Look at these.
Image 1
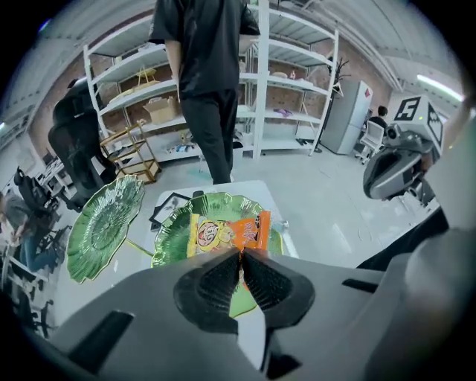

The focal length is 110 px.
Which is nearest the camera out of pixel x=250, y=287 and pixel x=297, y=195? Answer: pixel x=250, y=287
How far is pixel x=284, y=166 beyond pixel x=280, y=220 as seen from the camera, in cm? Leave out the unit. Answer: 103.7
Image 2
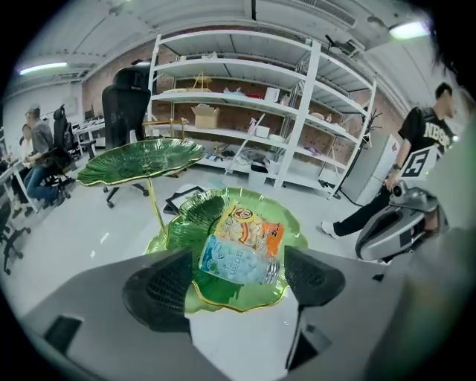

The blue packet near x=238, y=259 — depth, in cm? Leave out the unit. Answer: 10.3
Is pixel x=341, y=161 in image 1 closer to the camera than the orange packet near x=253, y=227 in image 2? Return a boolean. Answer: false
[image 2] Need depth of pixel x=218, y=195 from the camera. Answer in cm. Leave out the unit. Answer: 20.5
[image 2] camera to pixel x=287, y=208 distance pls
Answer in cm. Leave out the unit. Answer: 123.4
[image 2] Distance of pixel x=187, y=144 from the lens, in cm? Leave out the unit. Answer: 16.1
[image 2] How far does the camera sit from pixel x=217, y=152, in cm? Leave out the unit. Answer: 172.9
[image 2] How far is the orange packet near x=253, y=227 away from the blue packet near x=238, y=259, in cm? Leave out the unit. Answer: 5.9
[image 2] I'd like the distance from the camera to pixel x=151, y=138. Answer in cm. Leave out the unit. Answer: 116.2
